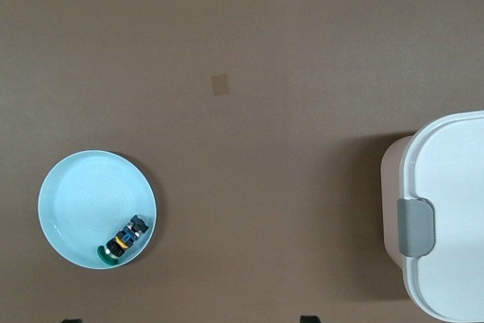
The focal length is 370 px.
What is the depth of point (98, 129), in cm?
56.0
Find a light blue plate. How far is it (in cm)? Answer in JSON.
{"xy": [93, 191], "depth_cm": 56.8}
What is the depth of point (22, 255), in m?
0.59
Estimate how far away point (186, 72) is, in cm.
54.2
